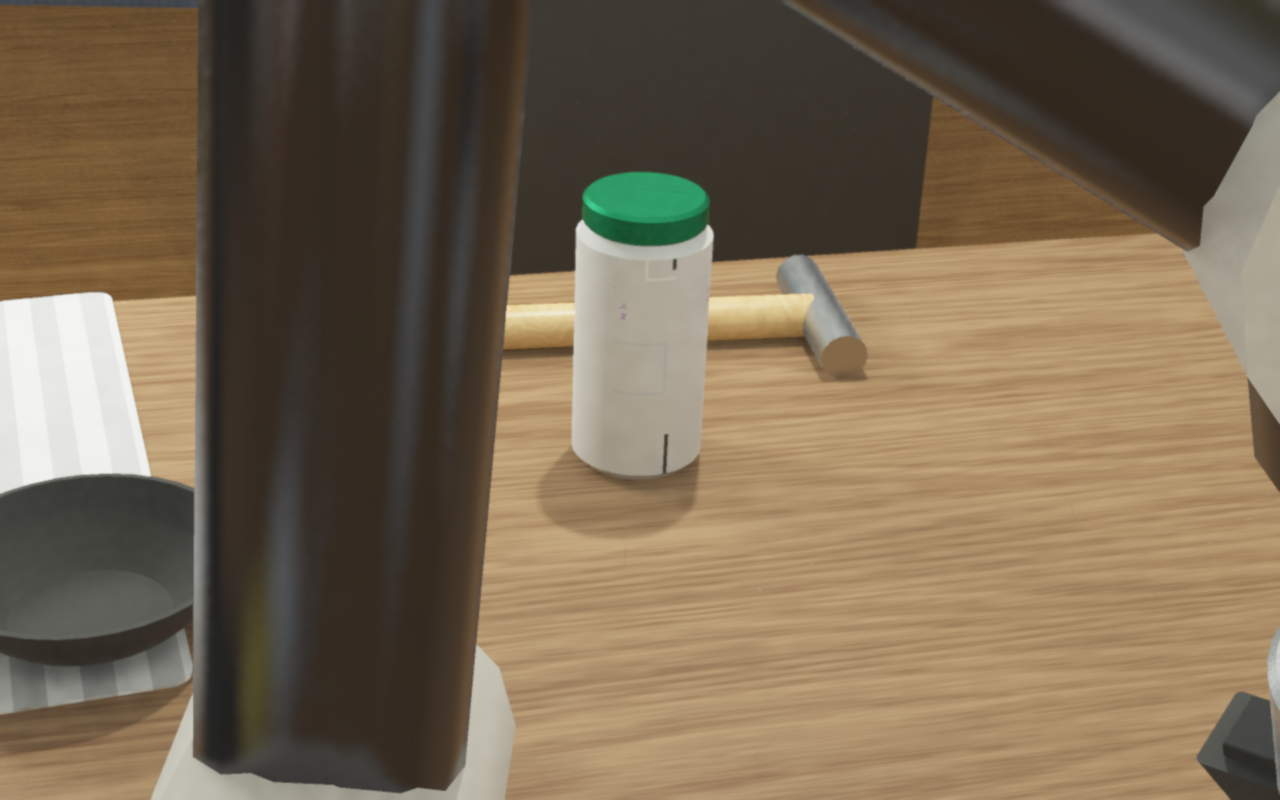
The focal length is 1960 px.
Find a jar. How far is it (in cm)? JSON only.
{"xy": [641, 324], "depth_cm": 94.0}
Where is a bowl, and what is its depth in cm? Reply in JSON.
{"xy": [94, 567], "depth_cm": 88.8}
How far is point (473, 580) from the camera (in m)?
0.507
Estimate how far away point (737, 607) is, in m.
0.890
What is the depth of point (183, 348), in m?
1.097
